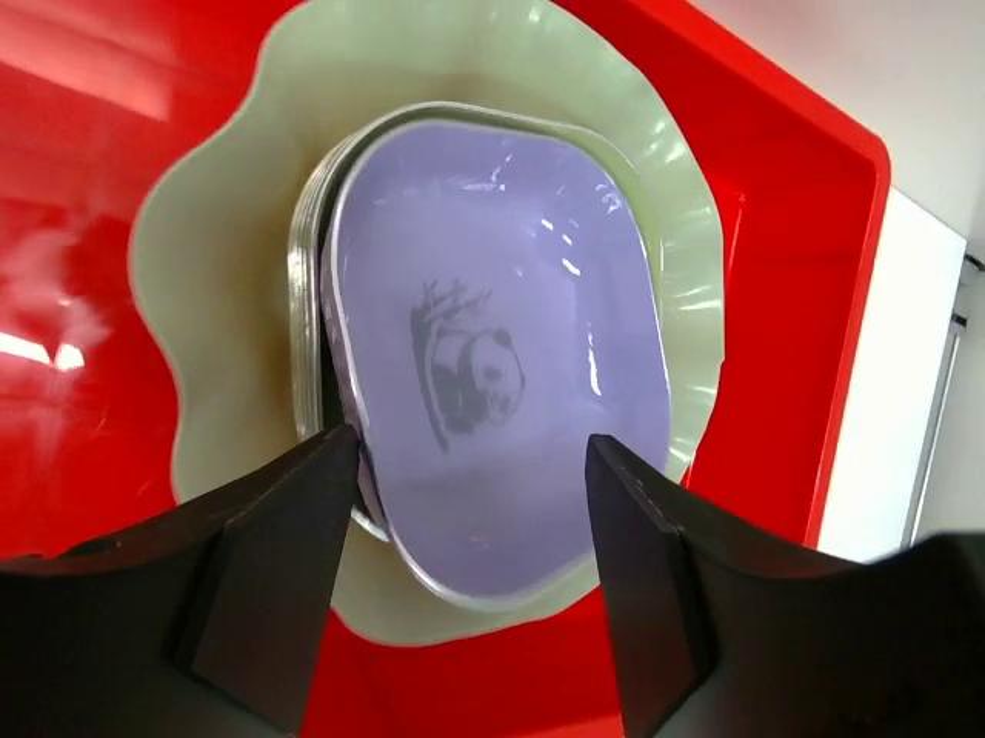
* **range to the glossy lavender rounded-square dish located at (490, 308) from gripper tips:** 85 mm
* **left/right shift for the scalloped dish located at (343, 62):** Left 37 mm
